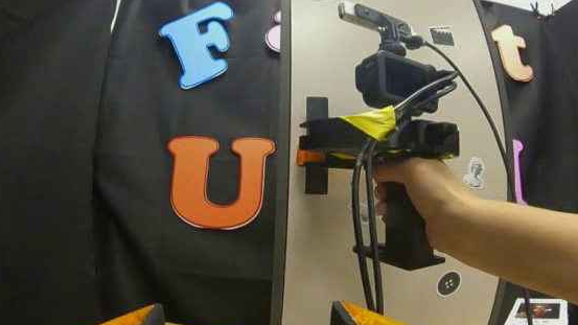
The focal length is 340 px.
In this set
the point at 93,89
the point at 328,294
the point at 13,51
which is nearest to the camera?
the point at 328,294

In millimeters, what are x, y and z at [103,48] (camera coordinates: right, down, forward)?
(-603, -431, 923)

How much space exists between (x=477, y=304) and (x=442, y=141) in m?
0.371

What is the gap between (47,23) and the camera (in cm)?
69.2

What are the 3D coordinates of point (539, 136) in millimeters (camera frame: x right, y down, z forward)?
(887, -99, 932)

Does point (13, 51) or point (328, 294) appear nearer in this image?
point (328, 294)

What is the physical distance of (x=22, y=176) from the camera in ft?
2.163

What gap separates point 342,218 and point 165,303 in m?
0.730

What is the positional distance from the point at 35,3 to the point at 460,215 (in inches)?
42.08

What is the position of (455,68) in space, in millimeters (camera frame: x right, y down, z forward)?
(274, -171, 479)

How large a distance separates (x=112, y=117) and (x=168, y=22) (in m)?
0.446

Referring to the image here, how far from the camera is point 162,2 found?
1.063 metres

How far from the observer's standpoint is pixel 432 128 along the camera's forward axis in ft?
0.950

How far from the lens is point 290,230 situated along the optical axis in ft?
1.468

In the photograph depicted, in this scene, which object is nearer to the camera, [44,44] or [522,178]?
[44,44]

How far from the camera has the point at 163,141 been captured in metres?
0.955

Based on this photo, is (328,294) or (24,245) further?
(24,245)

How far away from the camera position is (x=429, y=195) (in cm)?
27.5

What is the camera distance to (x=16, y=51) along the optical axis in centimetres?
61.0

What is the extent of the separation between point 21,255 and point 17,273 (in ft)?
0.194

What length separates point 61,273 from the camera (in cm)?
73.0

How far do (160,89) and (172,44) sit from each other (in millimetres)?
197

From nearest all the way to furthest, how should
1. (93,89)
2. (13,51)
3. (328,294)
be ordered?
(328,294) → (13,51) → (93,89)
